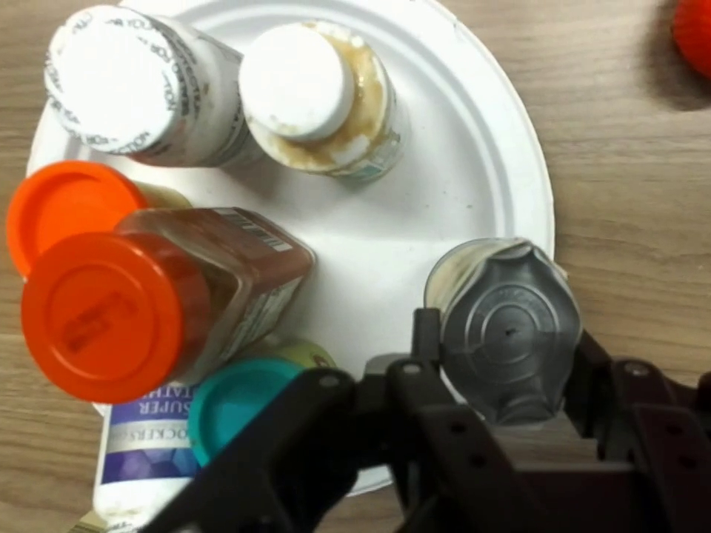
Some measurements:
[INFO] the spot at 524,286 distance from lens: 140mm
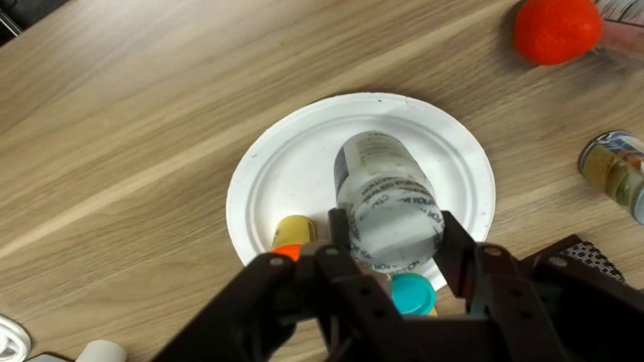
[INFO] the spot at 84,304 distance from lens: 379mm
